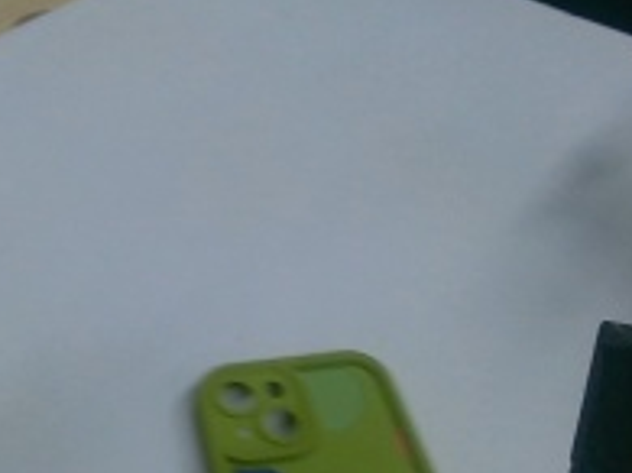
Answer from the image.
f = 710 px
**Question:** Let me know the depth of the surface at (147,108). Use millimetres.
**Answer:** Around 382 millimetres.

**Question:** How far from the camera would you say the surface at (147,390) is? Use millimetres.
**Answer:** The depth is 256 millimetres.

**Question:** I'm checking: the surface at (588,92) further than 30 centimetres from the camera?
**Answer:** yes

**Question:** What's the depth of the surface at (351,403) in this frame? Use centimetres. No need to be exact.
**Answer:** 26 centimetres.

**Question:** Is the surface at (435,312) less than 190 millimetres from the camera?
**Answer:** no

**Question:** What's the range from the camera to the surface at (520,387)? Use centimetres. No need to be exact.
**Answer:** Around 30 centimetres.

